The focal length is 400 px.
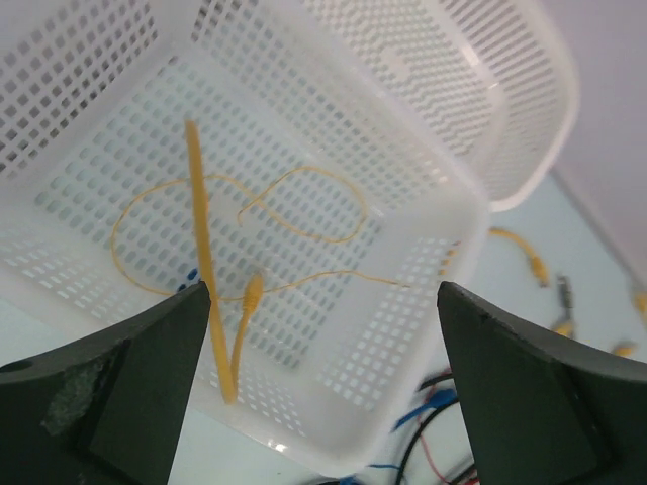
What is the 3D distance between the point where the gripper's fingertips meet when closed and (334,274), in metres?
0.24

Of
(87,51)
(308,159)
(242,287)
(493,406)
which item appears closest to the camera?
(493,406)

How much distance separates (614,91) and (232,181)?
0.43m

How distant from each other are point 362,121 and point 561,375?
0.970ft

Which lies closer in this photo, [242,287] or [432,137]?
[432,137]

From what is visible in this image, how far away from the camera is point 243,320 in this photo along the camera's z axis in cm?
34.7

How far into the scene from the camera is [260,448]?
35.5cm

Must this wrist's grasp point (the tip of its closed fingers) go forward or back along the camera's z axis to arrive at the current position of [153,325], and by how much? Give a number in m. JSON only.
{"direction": "back", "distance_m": 0.048}

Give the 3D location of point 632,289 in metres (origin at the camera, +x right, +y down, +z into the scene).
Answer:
(0.455, 0.066, 0.582)

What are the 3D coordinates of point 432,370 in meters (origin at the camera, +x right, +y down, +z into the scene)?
(0.115, 0.137, 0.432)

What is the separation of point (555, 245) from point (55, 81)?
0.56 metres

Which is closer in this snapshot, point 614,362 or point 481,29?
point 614,362

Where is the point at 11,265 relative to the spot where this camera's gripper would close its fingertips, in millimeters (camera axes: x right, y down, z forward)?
(-171, -7, 65)

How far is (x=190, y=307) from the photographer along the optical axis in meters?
0.13

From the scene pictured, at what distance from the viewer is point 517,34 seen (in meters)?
0.44

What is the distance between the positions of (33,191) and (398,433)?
1.300 feet

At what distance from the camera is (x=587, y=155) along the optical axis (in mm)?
514

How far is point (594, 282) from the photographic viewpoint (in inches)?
21.69

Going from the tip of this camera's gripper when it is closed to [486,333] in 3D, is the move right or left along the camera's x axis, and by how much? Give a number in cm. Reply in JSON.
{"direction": "right", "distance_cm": 4.4}

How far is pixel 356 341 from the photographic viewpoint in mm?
354

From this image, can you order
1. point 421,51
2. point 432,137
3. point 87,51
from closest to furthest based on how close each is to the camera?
point 87,51, point 432,137, point 421,51

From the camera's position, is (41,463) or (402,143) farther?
(402,143)

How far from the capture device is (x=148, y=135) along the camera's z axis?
1.083 feet

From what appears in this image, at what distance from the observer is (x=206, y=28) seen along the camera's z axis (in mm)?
329

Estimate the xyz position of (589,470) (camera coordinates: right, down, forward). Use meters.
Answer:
(0.046, 0.039, 0.068)

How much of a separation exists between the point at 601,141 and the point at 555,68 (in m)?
0.12

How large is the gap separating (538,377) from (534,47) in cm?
47.5
